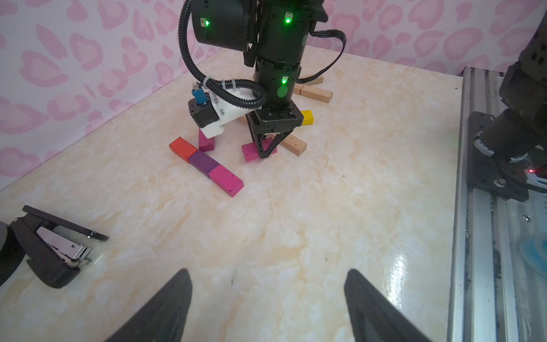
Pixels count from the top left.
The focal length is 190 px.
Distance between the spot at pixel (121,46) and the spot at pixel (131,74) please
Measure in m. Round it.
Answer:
Best guess: 0.06 m.
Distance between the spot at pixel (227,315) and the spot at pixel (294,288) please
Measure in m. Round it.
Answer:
Best guess: 0.09 m.
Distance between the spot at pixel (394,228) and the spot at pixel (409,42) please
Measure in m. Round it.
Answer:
Best guess: 0.56 m.
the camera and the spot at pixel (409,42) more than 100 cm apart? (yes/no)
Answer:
No
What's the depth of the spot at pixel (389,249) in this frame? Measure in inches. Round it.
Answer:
11 in, roughly.
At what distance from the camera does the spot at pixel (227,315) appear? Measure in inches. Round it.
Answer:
Around 9 in.
